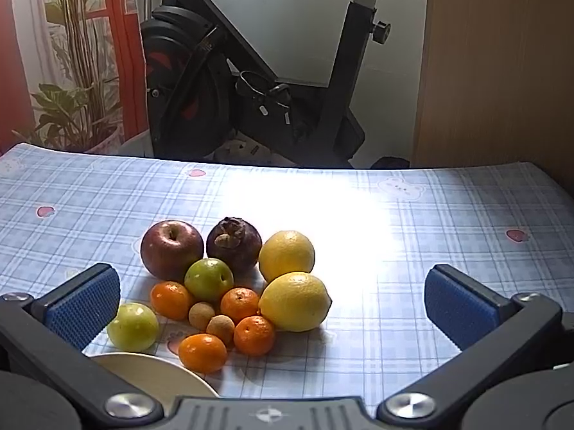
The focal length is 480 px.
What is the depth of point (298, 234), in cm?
47.7
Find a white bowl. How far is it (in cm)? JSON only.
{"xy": [164, 379], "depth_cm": 37.1}
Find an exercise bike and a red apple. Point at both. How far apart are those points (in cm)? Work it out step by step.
Exercise bike: at (210, 84), depth: about 140.4 cm
Red apple: at (171, 246), depth: about 46.5 cm
Gap in the image plane: about 29.6 cm
Depth gap = 140.4 - 46.5 = 93.9 cm
Straight-line distance = sqrt(gap in the image plane^2 + depth gap^2) = sqrt(29.6^2 + 93.9^2) = 98.5 cm
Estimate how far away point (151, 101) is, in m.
1.520
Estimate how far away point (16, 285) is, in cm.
47.6
